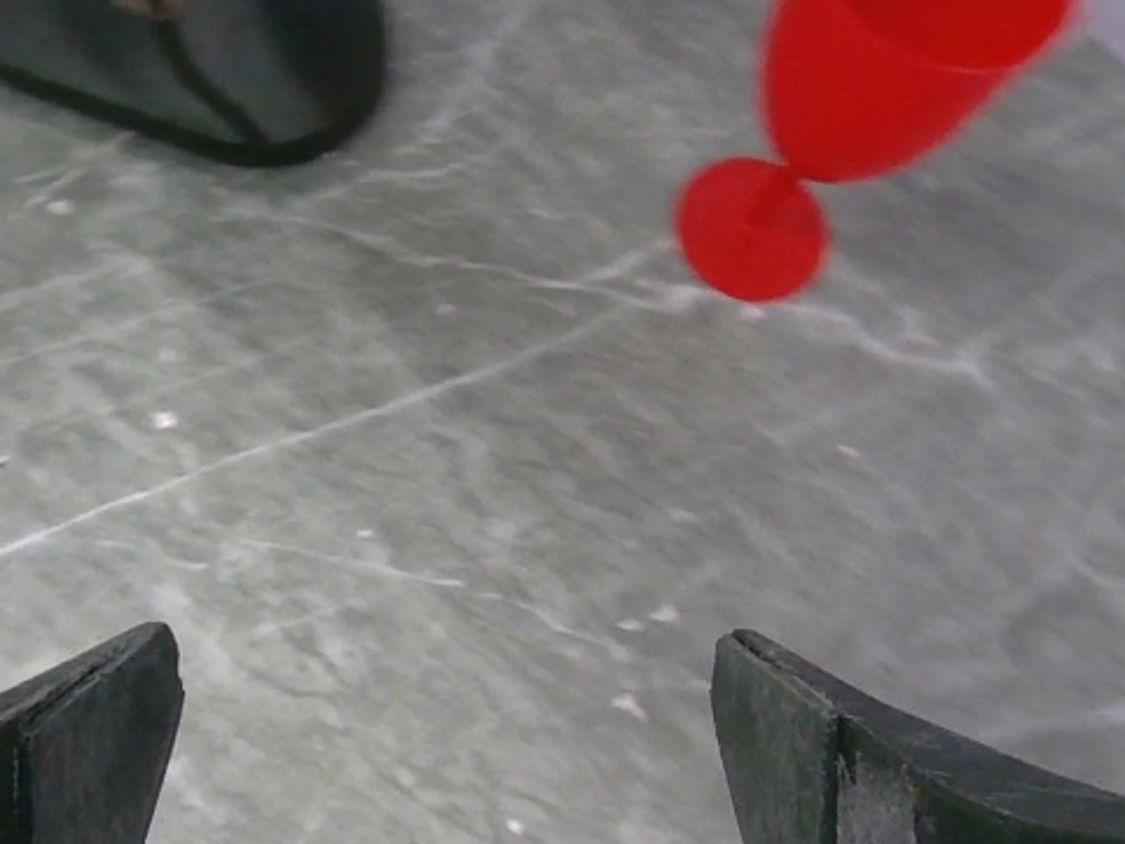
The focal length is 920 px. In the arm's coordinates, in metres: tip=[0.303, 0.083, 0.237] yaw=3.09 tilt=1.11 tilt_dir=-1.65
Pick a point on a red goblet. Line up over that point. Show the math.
Red goblet: pixel (880, 66)
Where the gripper would land: (433, 699)
Offset right in the picture ≈ 0.126 m
Offset up in the picture ≈ 0.179 m
Picture right, in the arm's axes = (cos(yaw), sin(yaw)) = (cos(3.09), sin(3.09)) = (-0.999, 0.052)
Picture up, in the arm's axes = (-sin(yaw), cos(yaw)) = (-0.052, -0.999)
Move = offset right × picture right + offset up × picture up = 0.126 × (-0.999, 0.052) + 0.179 × (-0.052, -0.999) = (-0.135, -0.172) m
Goal = tip + move = (0.303, 0.083) + (-0.135, -0.172) = (0.168, -0.089) m
Distance to move = √((-0.135)² + (-0.172)²) = 0.219 m
Lined up to begin with (within 0.02 m)? 0.219 ≥ 0.02, so no
